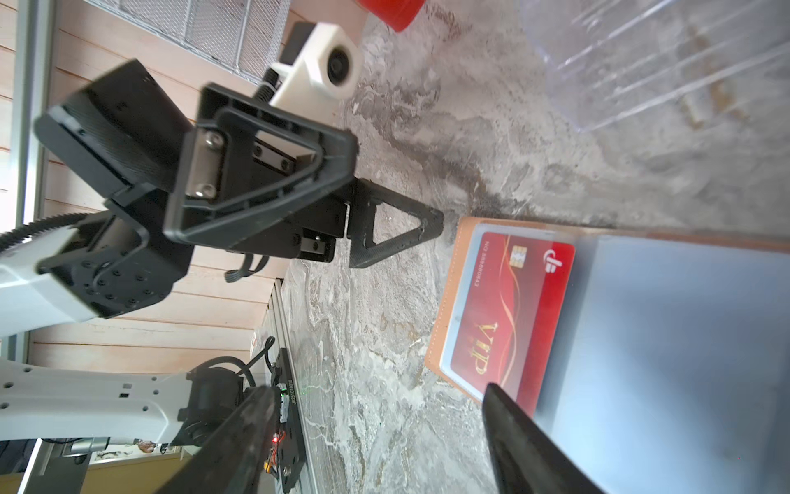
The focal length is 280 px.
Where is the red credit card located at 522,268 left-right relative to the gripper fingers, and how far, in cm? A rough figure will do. right: 8 cm
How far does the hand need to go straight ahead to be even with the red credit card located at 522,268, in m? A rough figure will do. approx. 0.07 m
